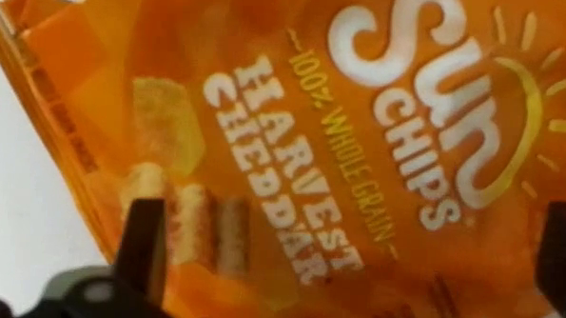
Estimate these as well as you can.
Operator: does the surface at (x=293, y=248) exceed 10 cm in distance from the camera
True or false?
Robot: True.
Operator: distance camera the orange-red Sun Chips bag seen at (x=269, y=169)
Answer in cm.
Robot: Approximately 17.9 cm.
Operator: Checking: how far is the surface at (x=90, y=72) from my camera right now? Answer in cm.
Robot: Approximately 16.9 cm.
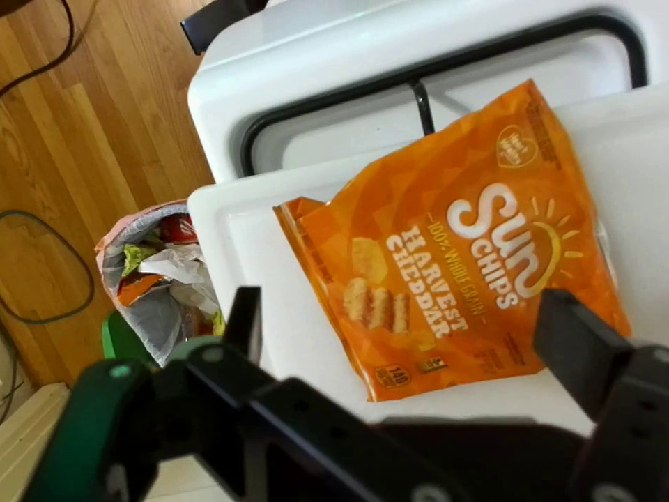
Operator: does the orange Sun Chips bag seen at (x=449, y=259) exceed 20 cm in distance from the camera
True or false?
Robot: True.
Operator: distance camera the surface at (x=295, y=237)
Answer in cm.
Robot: Approximately 27.8 cm.
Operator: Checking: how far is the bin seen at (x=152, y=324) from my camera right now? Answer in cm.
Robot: Approximately 87.0 cm.
